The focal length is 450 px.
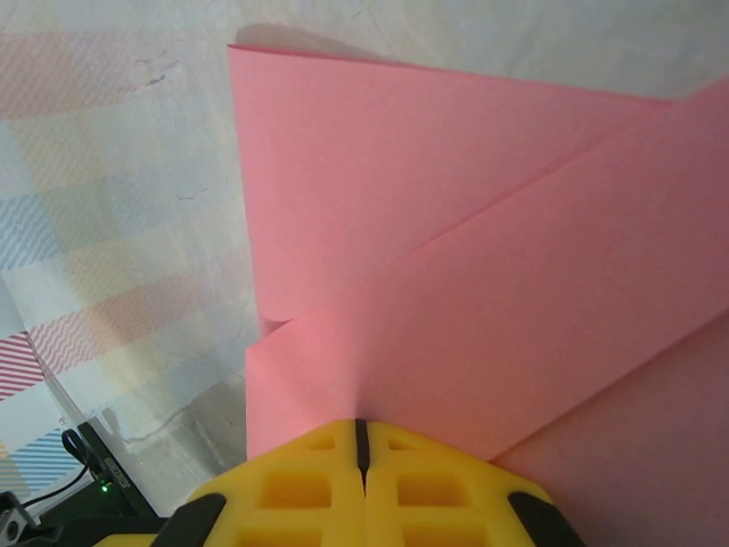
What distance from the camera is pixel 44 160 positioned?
0.192m

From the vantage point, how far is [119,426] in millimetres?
331

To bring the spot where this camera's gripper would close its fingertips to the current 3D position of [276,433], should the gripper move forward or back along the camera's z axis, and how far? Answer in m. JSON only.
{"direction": "forward", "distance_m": 0.035}

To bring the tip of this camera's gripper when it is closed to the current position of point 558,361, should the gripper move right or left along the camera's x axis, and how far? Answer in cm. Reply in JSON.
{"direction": "right", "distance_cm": 2.4}

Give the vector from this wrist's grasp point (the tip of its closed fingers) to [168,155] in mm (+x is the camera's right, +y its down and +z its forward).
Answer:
(-49, -65, 17)

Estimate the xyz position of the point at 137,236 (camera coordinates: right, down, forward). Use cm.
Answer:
(-7.3, -1.3, 14.7)

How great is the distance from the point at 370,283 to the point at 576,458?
0.039 metres

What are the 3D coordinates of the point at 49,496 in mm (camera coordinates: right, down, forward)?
(-273, 195, 391)

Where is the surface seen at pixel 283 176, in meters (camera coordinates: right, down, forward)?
(-0.014, -0.018, 0.081)

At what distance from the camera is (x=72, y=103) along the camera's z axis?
0.142 metres

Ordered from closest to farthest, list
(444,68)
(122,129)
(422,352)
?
(444,68)
(422,352)
(122,129)

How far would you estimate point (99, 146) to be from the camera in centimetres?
14.0

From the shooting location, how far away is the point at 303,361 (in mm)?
101

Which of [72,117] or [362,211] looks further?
[72,117]

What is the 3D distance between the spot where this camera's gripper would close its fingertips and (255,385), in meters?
0.044

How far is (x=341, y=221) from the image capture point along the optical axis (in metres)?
0.075

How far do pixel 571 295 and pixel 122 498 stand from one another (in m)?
0.466

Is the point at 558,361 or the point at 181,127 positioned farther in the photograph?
the point at 181,127

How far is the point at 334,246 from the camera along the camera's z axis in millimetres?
79

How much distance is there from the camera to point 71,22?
11.9 cm

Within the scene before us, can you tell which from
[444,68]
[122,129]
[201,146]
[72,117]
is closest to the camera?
[444,68]

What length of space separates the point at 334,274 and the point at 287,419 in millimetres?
55

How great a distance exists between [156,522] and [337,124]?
150 millimetres

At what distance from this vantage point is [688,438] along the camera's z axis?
0.049m

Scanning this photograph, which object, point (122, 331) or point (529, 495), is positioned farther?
point (122, 331)

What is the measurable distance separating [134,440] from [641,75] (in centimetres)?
34.7
